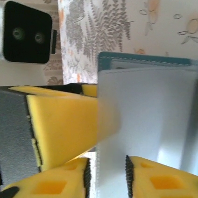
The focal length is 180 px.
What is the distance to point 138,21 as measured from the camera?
150mm

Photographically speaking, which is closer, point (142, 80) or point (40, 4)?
point (142, 80)

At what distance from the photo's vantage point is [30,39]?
142 millimetres

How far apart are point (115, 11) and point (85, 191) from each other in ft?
0.56

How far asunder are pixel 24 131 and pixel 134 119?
5.2 cm

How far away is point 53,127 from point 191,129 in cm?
8.1

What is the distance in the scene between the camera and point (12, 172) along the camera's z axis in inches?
3.61

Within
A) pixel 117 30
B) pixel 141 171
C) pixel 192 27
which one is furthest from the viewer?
pixel 117 30

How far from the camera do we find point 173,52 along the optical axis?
0.12 metres

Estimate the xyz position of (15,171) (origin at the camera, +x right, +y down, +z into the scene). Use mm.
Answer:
(-41, 35, 90)

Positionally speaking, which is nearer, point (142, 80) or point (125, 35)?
point (142, 80)

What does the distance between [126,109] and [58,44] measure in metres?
0.53

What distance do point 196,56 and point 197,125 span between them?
0.04 m

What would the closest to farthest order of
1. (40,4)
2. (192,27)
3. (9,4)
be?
(192,27) < (9,4) < (40,4)

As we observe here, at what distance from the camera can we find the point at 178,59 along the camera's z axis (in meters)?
0.11

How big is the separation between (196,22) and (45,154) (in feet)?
0.34

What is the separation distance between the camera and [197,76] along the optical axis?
101mm

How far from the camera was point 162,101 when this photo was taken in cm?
9.5

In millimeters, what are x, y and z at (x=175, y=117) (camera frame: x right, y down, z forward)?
(44, 10, 102)

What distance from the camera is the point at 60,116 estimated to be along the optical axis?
8.1cm

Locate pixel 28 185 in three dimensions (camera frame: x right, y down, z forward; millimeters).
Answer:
(-25, 30, 65)

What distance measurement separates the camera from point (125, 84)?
0.08 m
